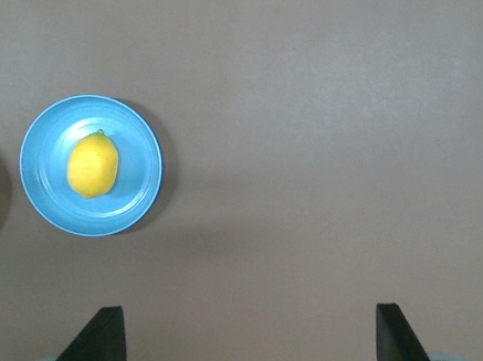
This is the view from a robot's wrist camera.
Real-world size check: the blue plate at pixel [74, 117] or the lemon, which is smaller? The lemon
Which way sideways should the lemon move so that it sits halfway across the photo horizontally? Right
